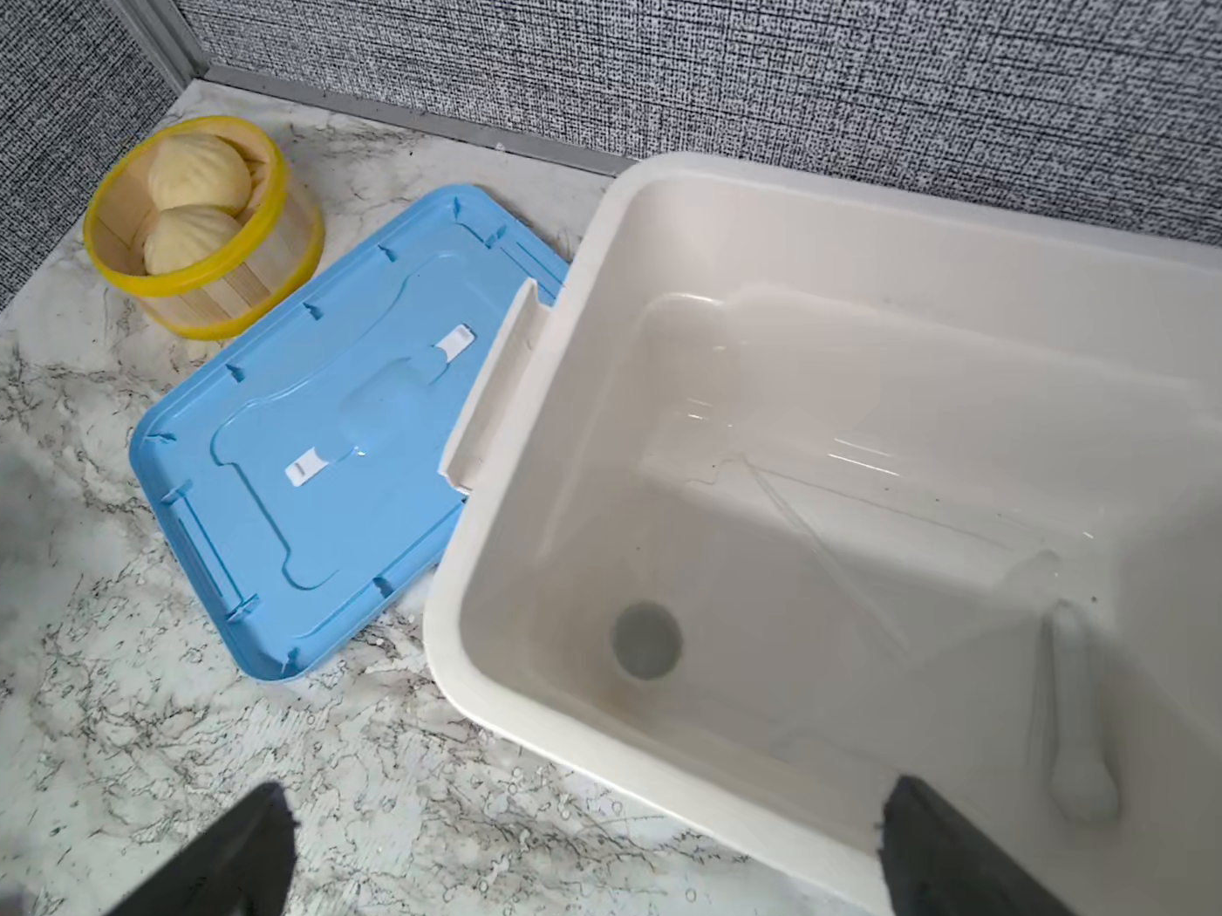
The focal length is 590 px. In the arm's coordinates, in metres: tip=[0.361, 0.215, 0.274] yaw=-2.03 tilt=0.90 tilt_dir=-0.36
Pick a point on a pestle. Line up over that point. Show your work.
Pestle: pixel (1075, 736)
Where the gripper would land: (606, 798)
Gap right in the picture ≈ 0.233 m
Gap up in the picture ≈ 0.021 m
Picture right, in the arm's axes = (cos(yaw), sin(yaw)) = (cos(-2.03), sin(-2.03)) = (-0.443, -0.896)
Picture up, in the arm's axes = (-sin(yaw), cos(yaw)) = (0.896, -0.443)
Move = gap right × picture right + gap up × picture up = 0.233 × (-0.443, -0.896) + 0.021 × (0.896, -0.443) = (-0.084, -0.218) m
Target = tip + move = (0.361, 0.215) + (-0.084, -0.218) = (0.277, -0.003) m
Distance to move = √((-0.084)² + (-0.218)²) = 0.234 m
Lined up already (within 0.02 m)? 0.234 ≥ 0.02, so no
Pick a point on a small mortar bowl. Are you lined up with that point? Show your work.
Small mortar bowl: pixel (1085, 790)
Where the gripper would land: (606, 798)
Gap right in the picture ≈ 0.229 m
Gap up in the picture ≈ -0.002 m
Picture right, in the arm's axes = (cos(yaw), sin(yaw)) = (cos(-2.03), sin(-2.03)) = (-0.443, -0.896)
Picture up, in the arm's axes = (-sin(yaw), cos(yaw)) = (0.896, -0.443)
Move = gap right × picture right + gap up × picture up = 0.229 × (-0.443, -0.896) + (-0.002) × (0.896, -0.443) = (-0.103, -0.204) m
Target = tip + move = (0.361, 0.215) + (-0.103, -0.204) = (0.258, 0.011) m
Distance to move = √((-0.103)² + (-0.204)²) = 0.229 m
Lined up (within 0.02 m)? 0.229 ≥ 0.02, so no
